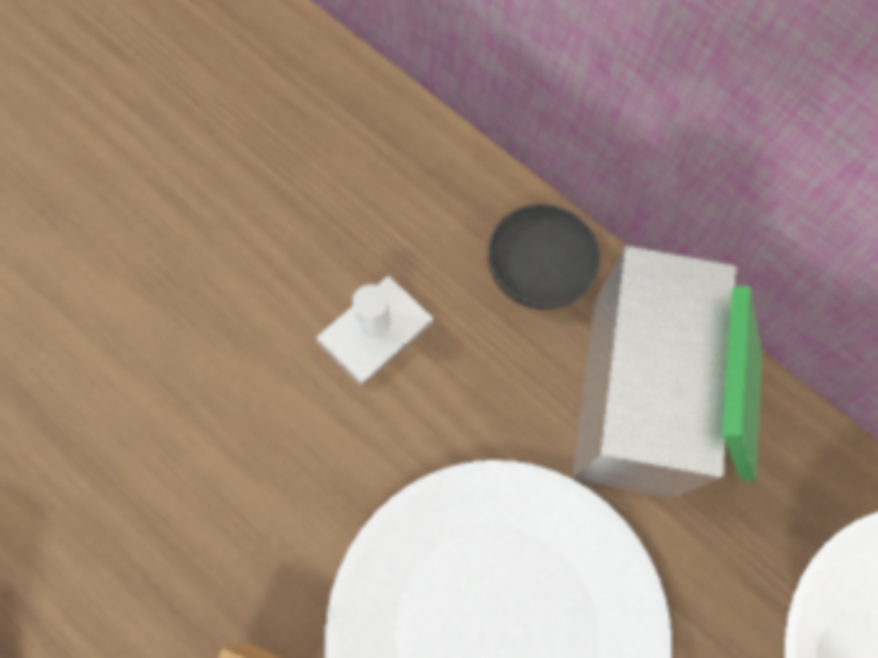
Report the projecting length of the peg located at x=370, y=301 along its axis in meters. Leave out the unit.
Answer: 0.03
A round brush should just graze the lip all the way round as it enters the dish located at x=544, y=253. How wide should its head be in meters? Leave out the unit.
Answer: 0.07
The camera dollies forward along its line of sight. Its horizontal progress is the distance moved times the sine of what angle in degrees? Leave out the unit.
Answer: 22
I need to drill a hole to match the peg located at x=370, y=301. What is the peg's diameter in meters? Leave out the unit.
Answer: 0.02
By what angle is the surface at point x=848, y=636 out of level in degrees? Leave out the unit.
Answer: 0
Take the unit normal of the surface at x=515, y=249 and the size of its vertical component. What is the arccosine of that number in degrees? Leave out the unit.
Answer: 0
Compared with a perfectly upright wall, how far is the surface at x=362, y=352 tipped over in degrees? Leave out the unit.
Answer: 90
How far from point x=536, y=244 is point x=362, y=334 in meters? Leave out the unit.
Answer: 0.14
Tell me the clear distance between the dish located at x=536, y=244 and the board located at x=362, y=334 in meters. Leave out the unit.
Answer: 0.05
